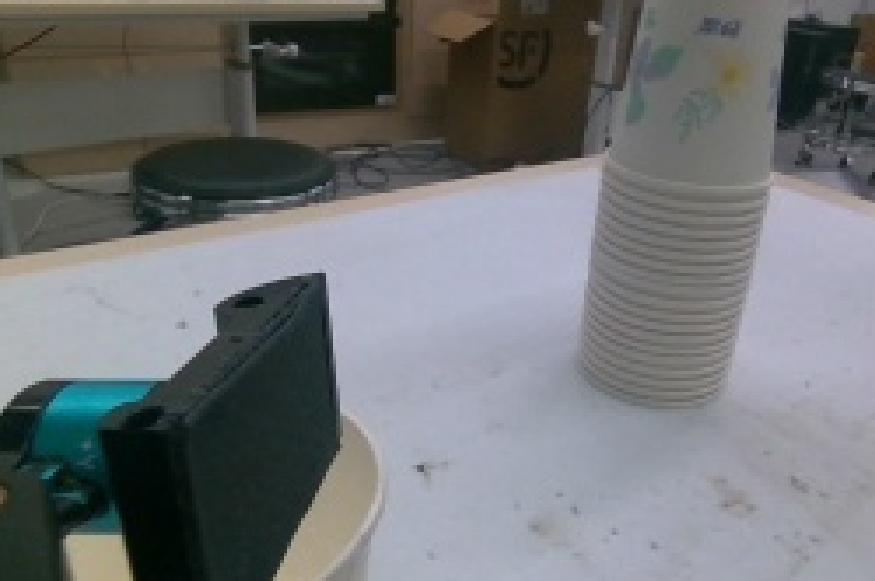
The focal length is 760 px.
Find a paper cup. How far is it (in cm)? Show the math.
Location: (694, 117)
Endpoints: (631, 65), (777, 82)
Size in pixels = √((777 − 631)² + (82 − 65)²) = 147 px
Real size ≈ 5.6 cm
Distance from the camera = focal length × real size / size in pixels = 760 × 5.6 / 147 = 29.0 cm
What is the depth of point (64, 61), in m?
1.955
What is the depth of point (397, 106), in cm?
291.0
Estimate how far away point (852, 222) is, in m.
0.619
